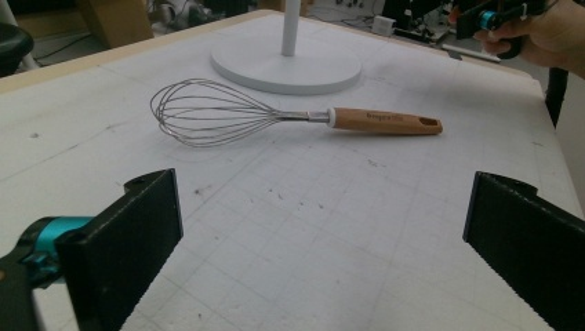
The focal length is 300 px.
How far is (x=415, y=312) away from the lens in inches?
6.38

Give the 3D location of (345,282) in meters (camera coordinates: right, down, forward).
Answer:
(0.030, 0.067, 0.172)

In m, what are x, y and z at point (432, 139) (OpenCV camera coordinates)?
(0.143, -0.026, 0.304)

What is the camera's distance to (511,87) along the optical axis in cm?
44.8

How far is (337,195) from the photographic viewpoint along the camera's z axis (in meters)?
0.23

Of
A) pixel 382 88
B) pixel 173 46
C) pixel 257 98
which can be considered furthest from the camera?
pixel 173 46

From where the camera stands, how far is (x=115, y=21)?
5.746ft

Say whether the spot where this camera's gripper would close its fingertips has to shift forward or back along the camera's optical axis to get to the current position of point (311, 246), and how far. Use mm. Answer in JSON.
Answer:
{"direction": "forward", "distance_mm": 75}

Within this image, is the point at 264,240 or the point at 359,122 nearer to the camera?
the point at 264,240

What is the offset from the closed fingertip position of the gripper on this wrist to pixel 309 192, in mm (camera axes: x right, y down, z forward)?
(3, 13, 113)

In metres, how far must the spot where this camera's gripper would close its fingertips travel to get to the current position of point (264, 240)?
0.09

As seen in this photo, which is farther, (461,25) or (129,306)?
(461,25)

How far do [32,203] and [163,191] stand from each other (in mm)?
171

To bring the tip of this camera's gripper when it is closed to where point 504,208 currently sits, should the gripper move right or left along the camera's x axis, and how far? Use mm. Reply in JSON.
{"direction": "right", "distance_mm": 46}

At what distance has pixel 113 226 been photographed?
62 mm

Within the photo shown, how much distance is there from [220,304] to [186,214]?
6.7 centimetres

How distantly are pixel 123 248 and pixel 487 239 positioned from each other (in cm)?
9.4

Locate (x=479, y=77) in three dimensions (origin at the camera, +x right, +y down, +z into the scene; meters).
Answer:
(0.293, -0.138, 0.467)

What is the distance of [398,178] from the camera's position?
0.25 meters

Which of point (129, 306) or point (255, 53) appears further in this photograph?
point (255, 53)

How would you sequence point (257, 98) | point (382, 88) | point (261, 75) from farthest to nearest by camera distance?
point (382, 88) > point (261, 75) > point (257, 98)

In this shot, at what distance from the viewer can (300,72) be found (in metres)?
0.37

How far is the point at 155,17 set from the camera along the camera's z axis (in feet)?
6.98

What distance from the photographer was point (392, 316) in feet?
0.52

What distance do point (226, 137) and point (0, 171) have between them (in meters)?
0.16

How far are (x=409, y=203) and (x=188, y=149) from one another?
183 mm

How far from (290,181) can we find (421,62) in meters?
0.38
